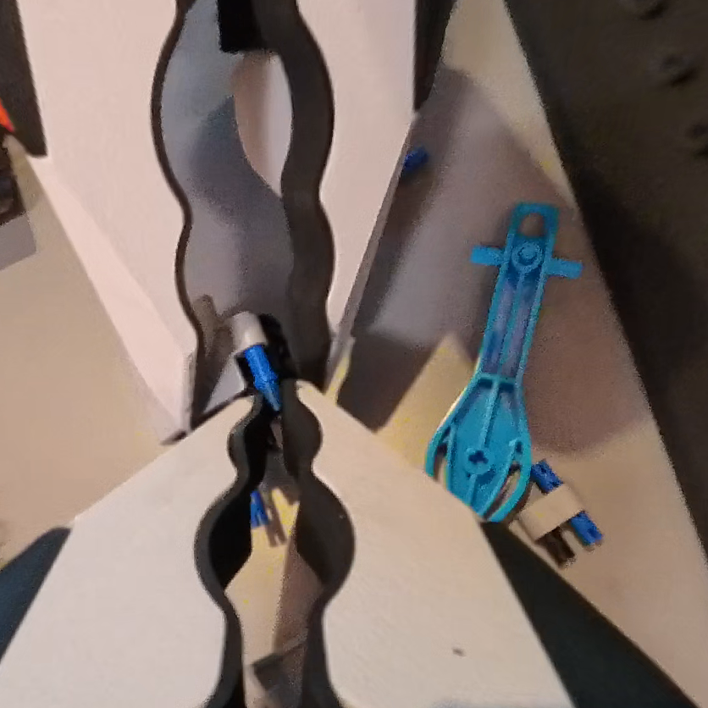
The spot at pixel [30, 347] and the spot at pixel [314, 146]: which of them is farther from the lens?

I'd go with the spot at pixel [30, 347].

From where this photo was taken, how far away is the thin blue pin at [262, 374] (cm)?

14.8 centimetres.

What's the depth of the spot at pixel [124, 30] in this frame (cm)?

Maybe 11.5 centimetres.

Does the spot at pixel [233, 652] sit beyond the 10 centimetres mark from the camera? (Y/N)

N.

I'd like the distance from the camera to the spot at pixel [73, 48]. Answer in cm.

About 11.2 centimetres from the camera.

9.4 centimetres — is the spot at pixel [259, 154] closer than that to the camera? (Y/N)

N.

What is the distance between the camera and the spot at pixel [277, 506] (cm)?

Approximately 18.3 centimetres.

